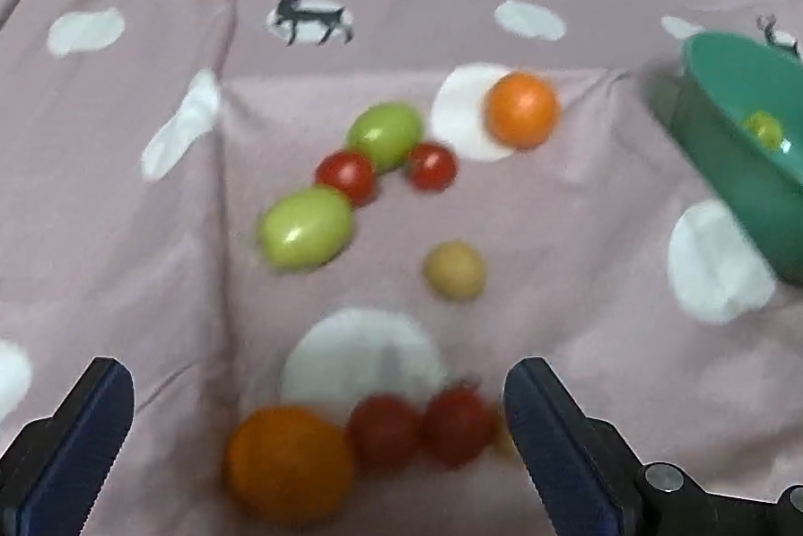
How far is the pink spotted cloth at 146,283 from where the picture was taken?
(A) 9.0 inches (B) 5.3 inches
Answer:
(A) 9.0 inches
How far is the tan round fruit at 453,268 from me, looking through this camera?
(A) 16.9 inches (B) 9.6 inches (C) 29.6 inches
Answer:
(B) 9.6 inches
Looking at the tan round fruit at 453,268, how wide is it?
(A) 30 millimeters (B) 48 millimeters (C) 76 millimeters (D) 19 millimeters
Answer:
(A) 30 millimeters
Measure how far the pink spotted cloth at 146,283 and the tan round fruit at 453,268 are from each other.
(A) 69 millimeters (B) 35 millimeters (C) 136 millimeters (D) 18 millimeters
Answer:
(C) 136 millimeters
